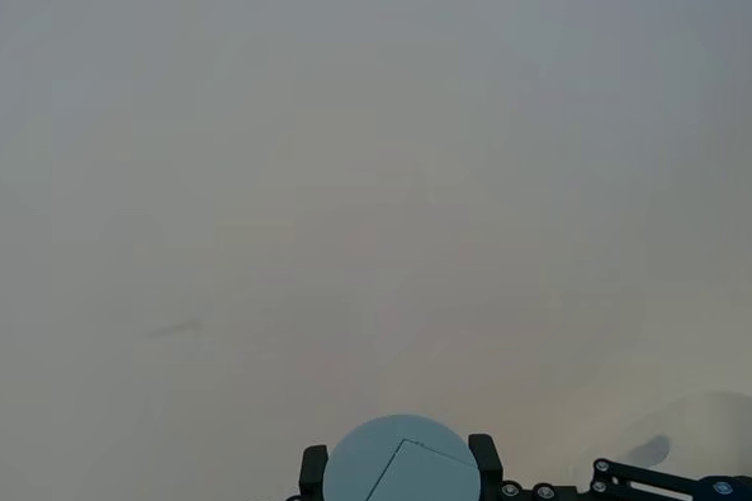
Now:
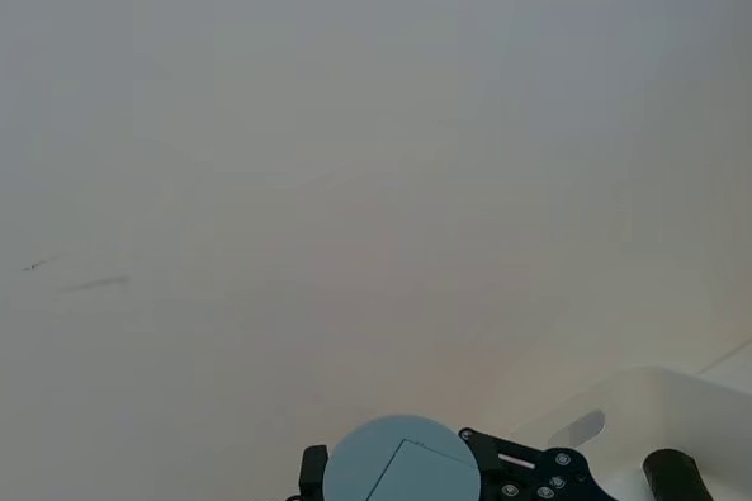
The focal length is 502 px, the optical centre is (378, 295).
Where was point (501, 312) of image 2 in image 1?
[557, 340]
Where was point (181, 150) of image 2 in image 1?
[247, 200]
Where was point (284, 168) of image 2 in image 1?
[341, 211]
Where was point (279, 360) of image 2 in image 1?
[341, 395]
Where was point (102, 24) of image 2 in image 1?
[176, 93]
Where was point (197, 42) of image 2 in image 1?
[259, 101]
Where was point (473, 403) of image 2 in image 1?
[533, 433]
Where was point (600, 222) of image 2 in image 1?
[655, 245]
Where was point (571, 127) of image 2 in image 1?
[619, 152]
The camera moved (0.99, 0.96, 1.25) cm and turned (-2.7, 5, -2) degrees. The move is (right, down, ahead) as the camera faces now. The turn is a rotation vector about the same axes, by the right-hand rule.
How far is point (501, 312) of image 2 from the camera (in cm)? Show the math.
Match in image 1: (557, 340)
Lens distortion: small
With the camera's turn undone = (557, 340) rotated by (2.7, -5, 2) degrees = (507, 321)
Shift in y = 321 − 312 = 9 px, too small to triangulate
Depth ≈ 50.3 cm
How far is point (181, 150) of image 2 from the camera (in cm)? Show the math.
Match in image 1: (247, 200)
Lens distortion: small
With the camera's turn undone = (247, 200) rotated by (2.7, -5, 2) degrees = (201, 167)
Shift in x = 201 − 181 = 20 px
Pixels from centre = 201 − 378 = -177 px
Depth = (focal length × move right − pixels from centre × move ahead) / shift = (502 × 0.99 − (-177) × 1.25) / 20 = (496.98 − (-221.25)) / 20 = 718.23 / 20 = 35.9 cm
